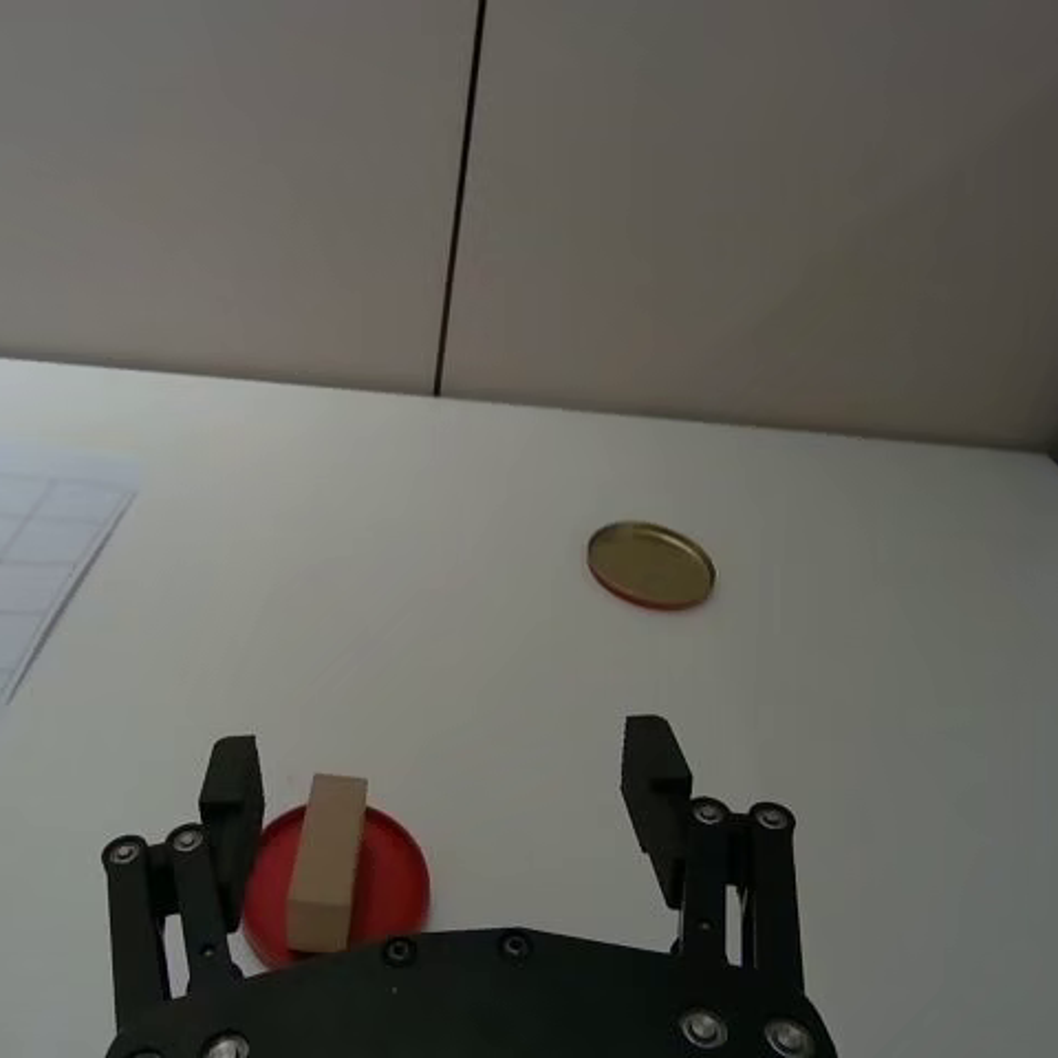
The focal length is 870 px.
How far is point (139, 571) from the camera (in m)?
0.41
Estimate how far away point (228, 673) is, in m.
0.37
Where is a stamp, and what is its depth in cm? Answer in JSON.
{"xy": [331, 862], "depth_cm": 26.4}
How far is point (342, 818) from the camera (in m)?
0.28
